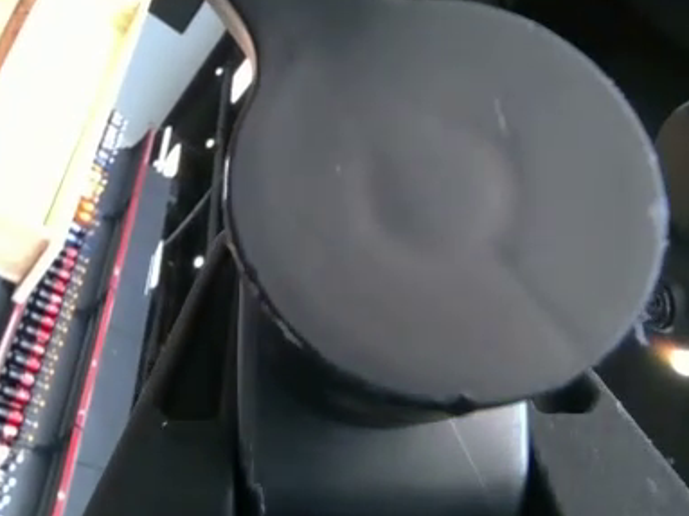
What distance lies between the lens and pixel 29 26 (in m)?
0.663

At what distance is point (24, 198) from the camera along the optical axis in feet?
2.577

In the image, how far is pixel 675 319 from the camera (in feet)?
0.668

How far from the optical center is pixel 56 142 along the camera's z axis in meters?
0.880

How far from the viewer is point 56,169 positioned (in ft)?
2.795

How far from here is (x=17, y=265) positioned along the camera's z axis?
80.5 cm
